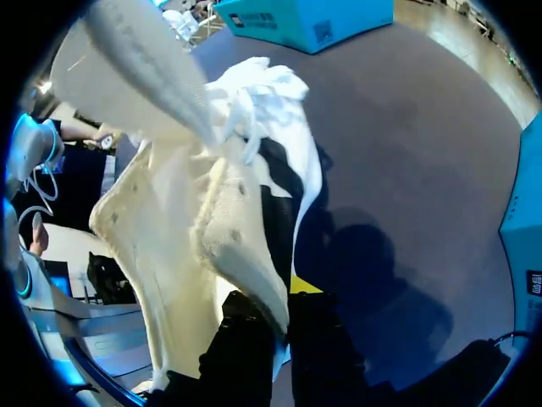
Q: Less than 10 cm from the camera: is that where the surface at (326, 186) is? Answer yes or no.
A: No
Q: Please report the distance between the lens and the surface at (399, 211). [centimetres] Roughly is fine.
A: It's roughly 16 cm from the lens.
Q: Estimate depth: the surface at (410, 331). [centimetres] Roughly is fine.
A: That's 13 cm.
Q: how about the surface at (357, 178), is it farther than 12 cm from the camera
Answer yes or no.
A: Yes
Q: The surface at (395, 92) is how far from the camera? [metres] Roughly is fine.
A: Roughly 0.18 m from the viewpoint.
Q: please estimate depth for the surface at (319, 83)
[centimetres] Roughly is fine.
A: Approximately 21 cm.
